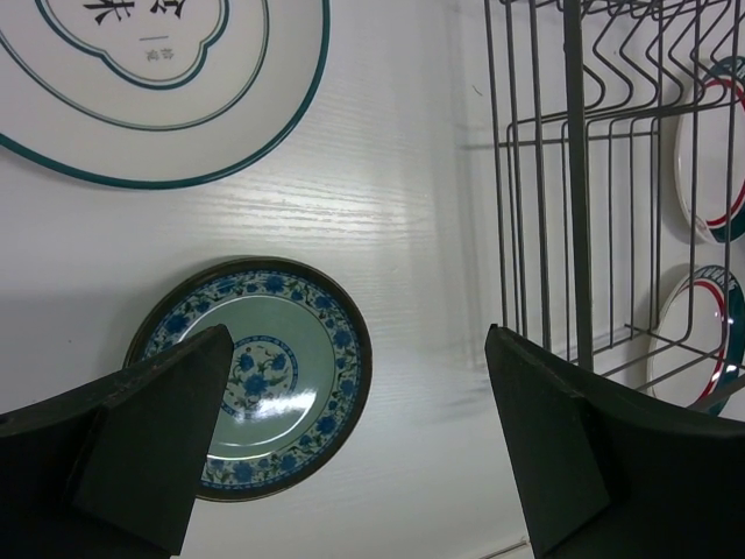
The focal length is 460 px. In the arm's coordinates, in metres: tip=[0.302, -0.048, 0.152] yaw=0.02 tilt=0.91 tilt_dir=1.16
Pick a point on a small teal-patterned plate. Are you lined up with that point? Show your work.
Small teal-patterned plate: at (300, 369)
Going straight down, the gripper lands at: (253, 297)
Gap right in the image: about 0.031 m
Gap up in the image: about -0.050 m
Image right, in the arm's axes = (cos(yaw), sin(yaw)) = (cos(0.02), sin(0.02)) = (1.000, 0.020)
Image up, in the arm's axes = (-sin(yaw), cos(yaw)) = (-0.020, 1.000)
Move = gap right * image right + gap up * image up = 0.031 * (1.000, 0.020) + (-0.050) * (-0.020, 1.000) = (0.032, -0.049) m
Goal = tip + move = (0.302, -0.048) + (0.032, -0.049) = (0.334, -0.097) m
Distance to move = sqrt(0.032^2 + (-0.049)^2) = 0.059 m
Lined up (within 0.02 m)? 0.059 >= 0.02, so no
